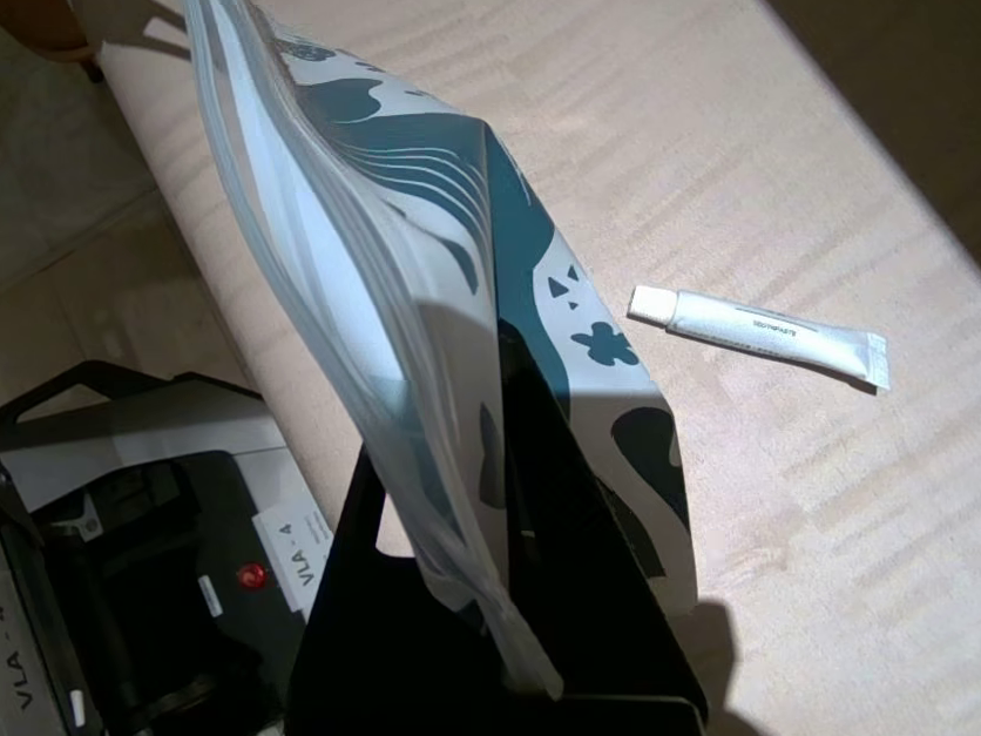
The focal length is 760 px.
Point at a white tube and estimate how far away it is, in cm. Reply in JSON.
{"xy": [755, 330], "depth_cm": 22.4}
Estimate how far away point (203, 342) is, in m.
1.10
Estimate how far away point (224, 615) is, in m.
0.77
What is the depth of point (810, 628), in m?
0.21
